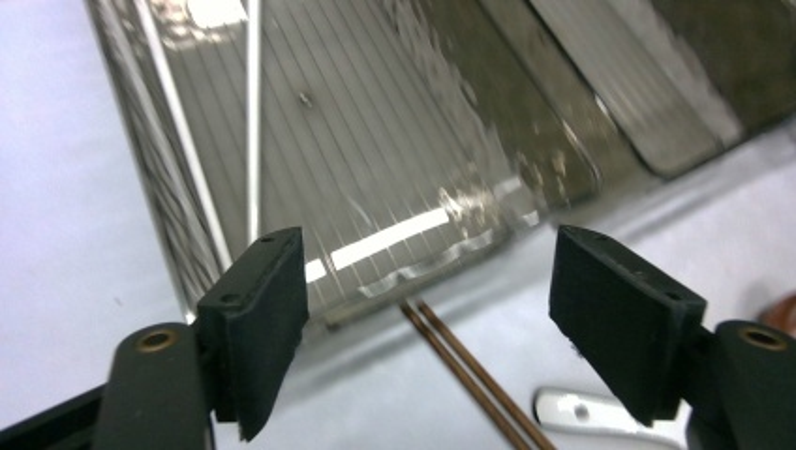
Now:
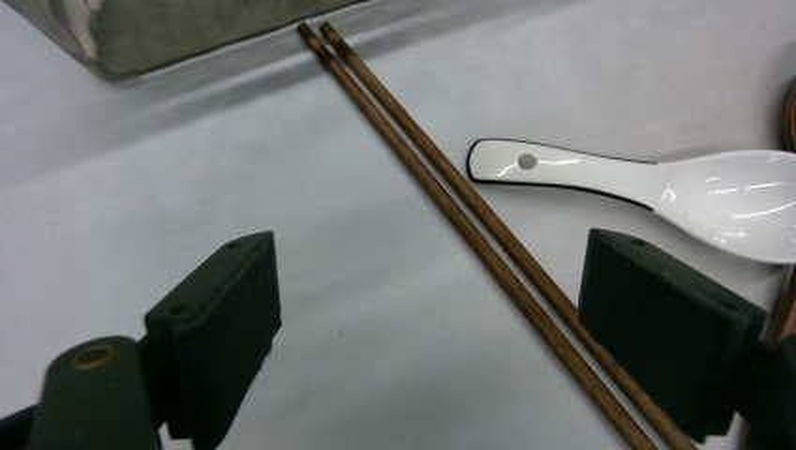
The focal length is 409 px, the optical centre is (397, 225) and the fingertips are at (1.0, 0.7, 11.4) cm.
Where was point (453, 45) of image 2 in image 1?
[514, 311]
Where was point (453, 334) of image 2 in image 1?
out of view
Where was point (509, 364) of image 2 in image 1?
out of view
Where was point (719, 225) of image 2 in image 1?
out of view
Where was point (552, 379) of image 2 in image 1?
out of view
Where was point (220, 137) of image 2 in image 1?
[348, 401]
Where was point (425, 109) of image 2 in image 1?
[498, 366]
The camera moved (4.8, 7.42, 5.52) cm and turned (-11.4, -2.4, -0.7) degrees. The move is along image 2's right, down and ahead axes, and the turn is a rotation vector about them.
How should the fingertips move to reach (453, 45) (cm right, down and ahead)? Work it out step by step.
Match in image 1: (514, 311)
Lens distortion: small
Without the rotation = (514, 311) rotated by (11.4, 2.4, 0.7) degrees = (529, 230)
Parallax in y = 230 - 45 = 185 px
Pixels from centre = 230 - 225 = 5 px
Depth = (focal length * move down - pixels from centre * move ahead) / parallax = (409 * 7.42 - 5 * 5.52) / 185 = (3034.78 - 27.6) / 185 = 3007.18 / 185 = 16.3 cm
Right of the camera = (x - centre x) * depth / focal length = (453 - 397) * 16.3 / 409 = 2.2 cm
Down from the camera = (y - centre y) * depth / focal length = (45 - 225) * 16.3 / 409 = -7.2 cm
From the fingertips = (right, down, depth) - fingertips = (2.2, -7.2, 16.3) - (1.0, 0.7, 11.4) = (1.2, -7.9, 4.9) cm
If I closed now, would that point be between the fingertips? no
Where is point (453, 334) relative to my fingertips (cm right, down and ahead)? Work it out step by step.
Match in image 1: out of view, so can't triangulate
Depth: about 14.3 cm
Right of the camera = (x - centre x) * depth / focal length = (453 - 397) * 14.3 / 409 = 2.0 cm
Down from the camera = (y - centre y) * depth / focal length = (334 - 225) * 14.3 / 409 = 3.8 cm
From the fingertips = (right, down, depth) - fingertips = (2.0, 3.8, 14.3) - (1.0, 0.7, 11.4) = (1.0, 3.1, 2.9) cm
If I closed now, would that point be between the fingertips? no
